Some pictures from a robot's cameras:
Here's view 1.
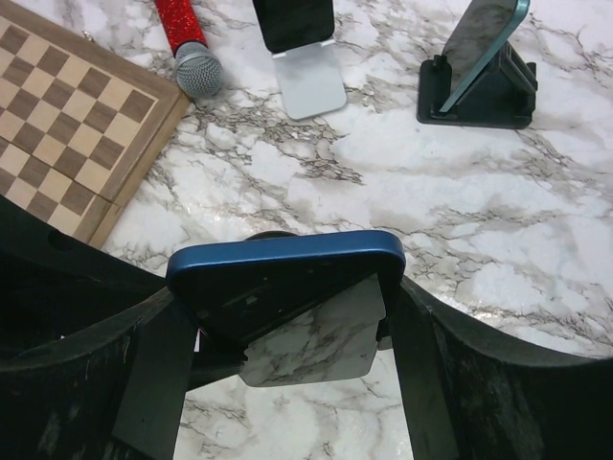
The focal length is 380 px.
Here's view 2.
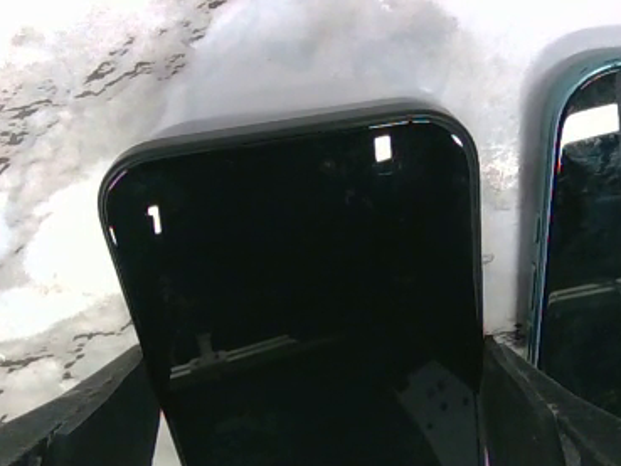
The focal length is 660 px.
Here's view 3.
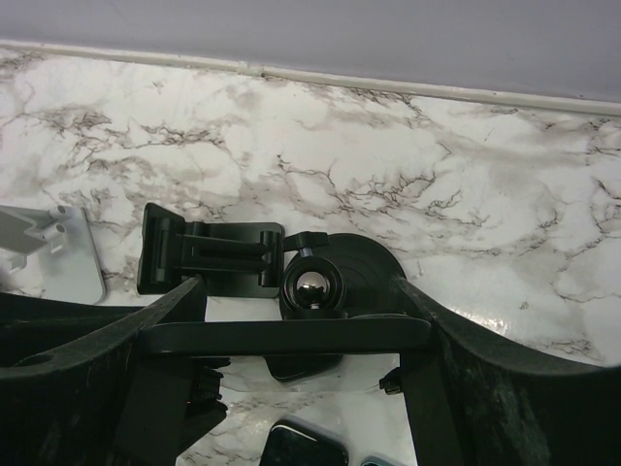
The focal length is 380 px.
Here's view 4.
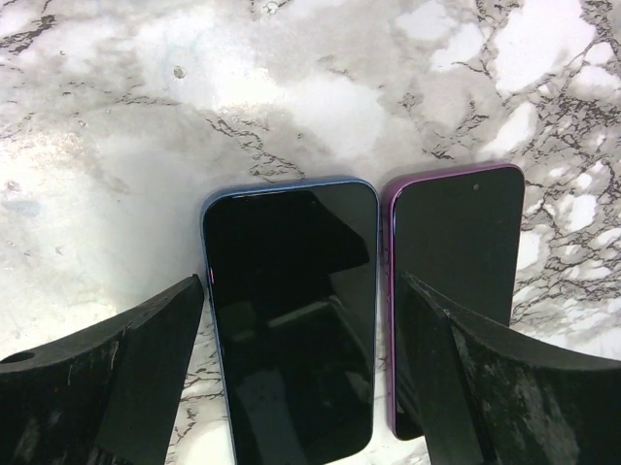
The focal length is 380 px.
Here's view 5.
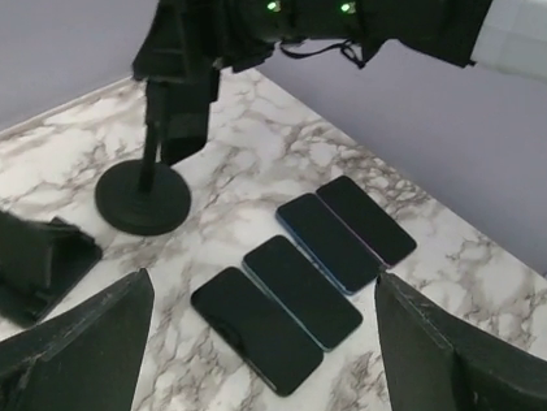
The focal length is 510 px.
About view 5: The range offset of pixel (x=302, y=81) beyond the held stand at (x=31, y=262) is 15.6 inches.
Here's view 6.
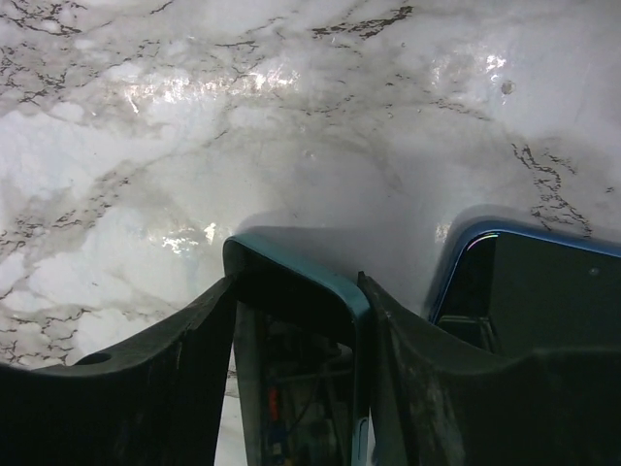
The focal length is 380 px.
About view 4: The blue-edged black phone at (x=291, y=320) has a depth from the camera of 6.4 inches.
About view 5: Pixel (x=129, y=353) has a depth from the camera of 5.1 inches.
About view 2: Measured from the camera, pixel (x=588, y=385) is 5.8 inches away.
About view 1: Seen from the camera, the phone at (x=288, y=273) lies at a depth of 4.3 inches.
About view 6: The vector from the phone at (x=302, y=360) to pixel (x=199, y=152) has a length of 3.6 inches.
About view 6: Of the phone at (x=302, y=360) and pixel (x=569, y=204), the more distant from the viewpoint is the phone at (x=302, y=360).
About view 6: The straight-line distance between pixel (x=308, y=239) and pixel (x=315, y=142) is 1.5 inches.
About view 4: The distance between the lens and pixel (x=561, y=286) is 8.8 inches.
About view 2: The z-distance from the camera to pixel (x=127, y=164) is 4.9 inches.
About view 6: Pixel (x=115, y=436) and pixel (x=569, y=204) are 5.6 inches apart.
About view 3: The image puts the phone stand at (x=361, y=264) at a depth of 12.9 inches.
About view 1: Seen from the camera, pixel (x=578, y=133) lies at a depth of 15.0 inches.
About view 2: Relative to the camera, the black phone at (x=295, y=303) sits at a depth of 5.3 inches.
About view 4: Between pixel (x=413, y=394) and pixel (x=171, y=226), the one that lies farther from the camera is pixel (x=413, y=394).
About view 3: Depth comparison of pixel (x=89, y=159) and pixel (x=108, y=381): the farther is pixel (x=89, y=159).
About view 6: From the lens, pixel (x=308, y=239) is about 5.9 inches away.
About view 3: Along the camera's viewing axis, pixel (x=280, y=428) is 12.9 inches out.
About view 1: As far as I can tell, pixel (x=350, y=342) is 6.5 inches from the camera.
